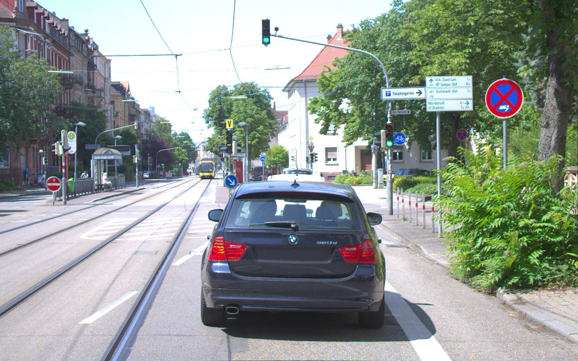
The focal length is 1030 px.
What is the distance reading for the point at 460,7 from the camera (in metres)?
41.3

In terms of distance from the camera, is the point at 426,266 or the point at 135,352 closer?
the point at 135,352

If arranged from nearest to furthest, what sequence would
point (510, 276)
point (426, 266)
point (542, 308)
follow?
point (542, 308) → point (510, 276) → point (426, 266)

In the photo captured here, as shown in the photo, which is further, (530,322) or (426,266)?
(426,266)

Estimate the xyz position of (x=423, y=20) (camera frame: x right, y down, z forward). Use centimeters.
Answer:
(688, -785, 5205)

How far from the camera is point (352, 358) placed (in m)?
8.56

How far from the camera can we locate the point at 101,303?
460 inches

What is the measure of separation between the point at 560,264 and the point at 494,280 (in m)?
0.98

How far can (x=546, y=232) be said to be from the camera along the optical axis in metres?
13.2

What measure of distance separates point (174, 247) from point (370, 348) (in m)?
11.5

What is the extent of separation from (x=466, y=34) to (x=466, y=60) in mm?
2812

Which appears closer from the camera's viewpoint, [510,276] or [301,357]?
[301,357]

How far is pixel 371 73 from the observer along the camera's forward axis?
54.2 metres

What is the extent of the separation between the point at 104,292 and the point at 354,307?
4.66 meters

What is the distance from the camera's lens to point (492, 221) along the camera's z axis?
14.3m

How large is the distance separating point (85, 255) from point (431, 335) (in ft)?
32.8

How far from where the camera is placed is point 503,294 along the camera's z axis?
43.6ft

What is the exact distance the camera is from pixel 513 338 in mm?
9840

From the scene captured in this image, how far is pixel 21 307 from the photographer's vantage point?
11.7m

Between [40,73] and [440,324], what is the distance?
72102 mm

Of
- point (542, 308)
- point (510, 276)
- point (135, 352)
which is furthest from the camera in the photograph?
point (510, 276)

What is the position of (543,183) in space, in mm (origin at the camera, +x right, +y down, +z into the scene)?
(3395, 81, 13649)

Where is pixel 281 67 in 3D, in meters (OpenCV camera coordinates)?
(-0.36, -7.29, 68.97)
